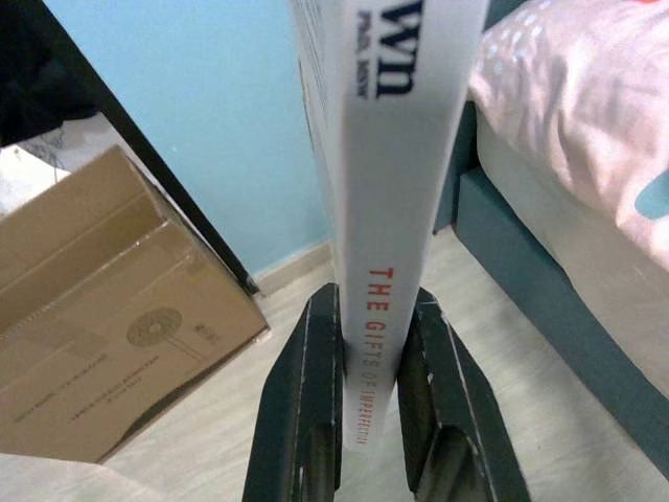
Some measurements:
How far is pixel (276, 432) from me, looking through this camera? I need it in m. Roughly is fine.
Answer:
0.06 m
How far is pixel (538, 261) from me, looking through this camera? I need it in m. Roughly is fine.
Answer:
0.66 m
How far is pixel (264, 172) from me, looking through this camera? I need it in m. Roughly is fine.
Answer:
0.73 m
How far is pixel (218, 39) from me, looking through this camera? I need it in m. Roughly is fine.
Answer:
0.54 m
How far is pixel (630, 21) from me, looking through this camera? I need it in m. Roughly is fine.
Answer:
0.41 m
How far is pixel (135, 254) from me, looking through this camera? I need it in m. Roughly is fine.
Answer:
0.55 m
